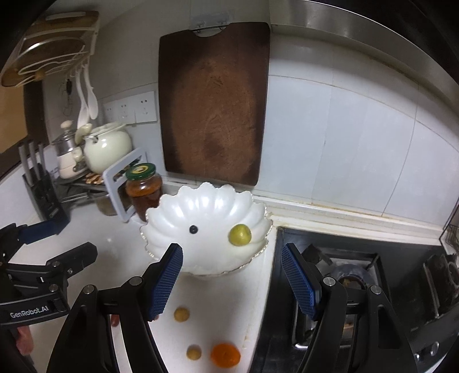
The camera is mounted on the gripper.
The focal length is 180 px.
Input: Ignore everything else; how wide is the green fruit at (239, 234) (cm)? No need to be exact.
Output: It measures about 5 centimetres.
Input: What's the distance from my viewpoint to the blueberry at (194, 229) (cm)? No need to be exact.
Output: The depth is 41 centimetres.
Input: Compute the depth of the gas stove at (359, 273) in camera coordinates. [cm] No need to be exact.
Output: I'd estimate 26 centimetres.
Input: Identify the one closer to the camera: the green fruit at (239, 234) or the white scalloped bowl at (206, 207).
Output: The green fruit is nearer.
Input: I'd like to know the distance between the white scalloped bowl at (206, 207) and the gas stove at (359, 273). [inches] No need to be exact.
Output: Best guess: 16 inches.
